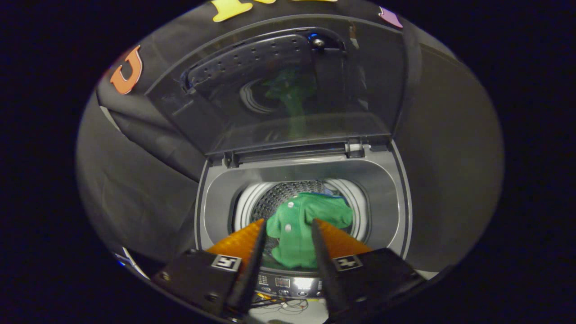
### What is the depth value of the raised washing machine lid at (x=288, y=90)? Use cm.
Roughly 15.4 centimeters.

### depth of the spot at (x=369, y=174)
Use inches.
That's 7.7 inches.

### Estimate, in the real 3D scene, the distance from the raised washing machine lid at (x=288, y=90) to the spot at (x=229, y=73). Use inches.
3.0 inches or so.

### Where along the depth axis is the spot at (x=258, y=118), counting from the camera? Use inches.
About 7.6 inches.

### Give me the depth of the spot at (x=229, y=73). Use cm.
Somewhere near 12.2 centimeters.

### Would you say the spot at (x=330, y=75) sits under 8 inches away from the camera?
Yes.

